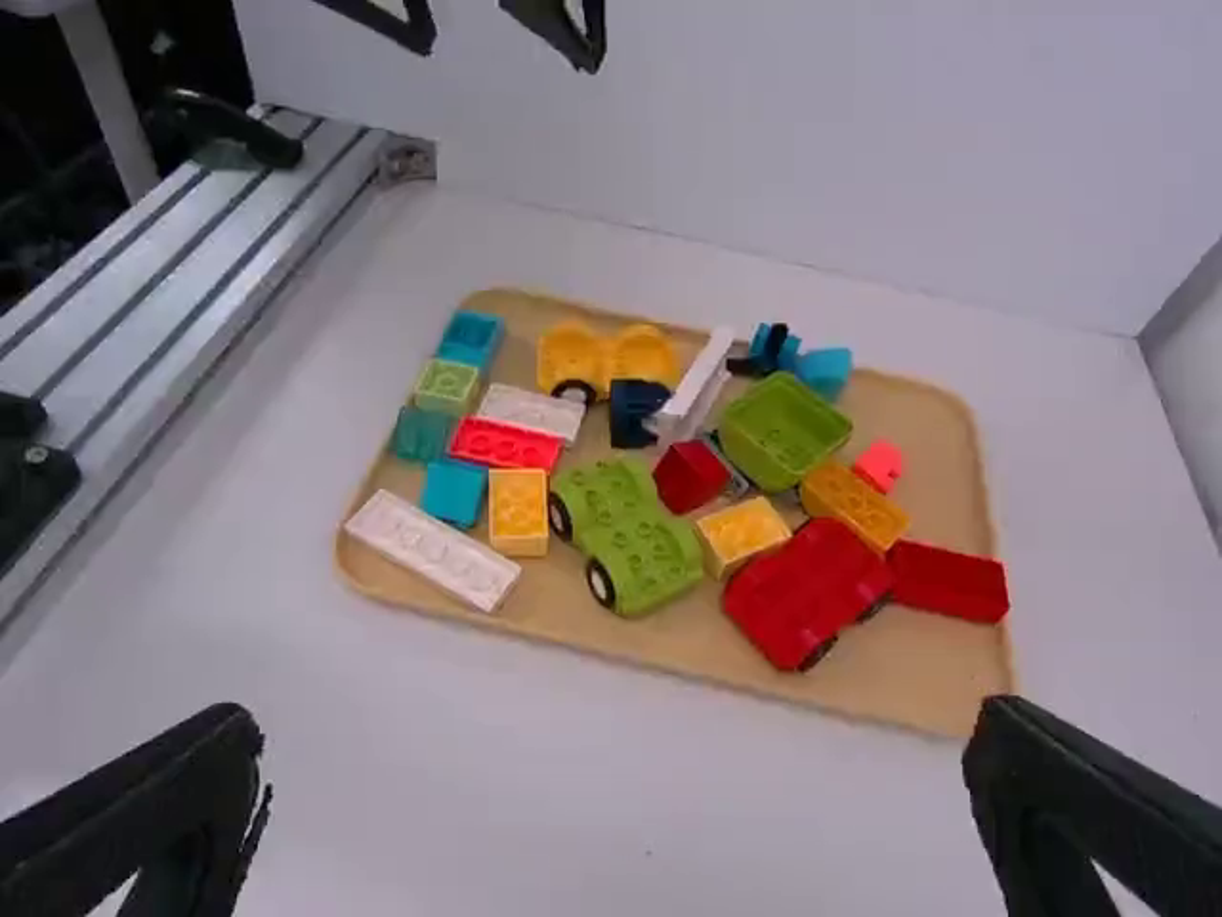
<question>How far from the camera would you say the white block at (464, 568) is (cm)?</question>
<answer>Approx. 40.5 centimeters</answer>
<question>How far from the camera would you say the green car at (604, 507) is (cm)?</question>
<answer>Approx. 42.8 centimeters</answer>
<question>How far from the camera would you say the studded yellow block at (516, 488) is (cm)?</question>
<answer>Approx. 43.2 centimeters</answer>
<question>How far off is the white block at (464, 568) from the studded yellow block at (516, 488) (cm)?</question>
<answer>Approx. 5.6 centimeters</answer>
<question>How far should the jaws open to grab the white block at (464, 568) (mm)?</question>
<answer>Approx. 31 millimeters</answer>
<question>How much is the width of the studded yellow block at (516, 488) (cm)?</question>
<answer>Approx. 3.2 centimeters</answer>
